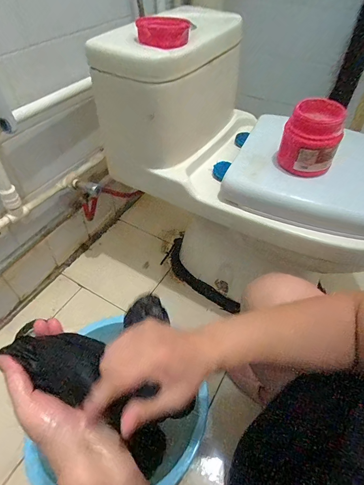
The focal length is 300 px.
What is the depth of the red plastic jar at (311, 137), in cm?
55.1
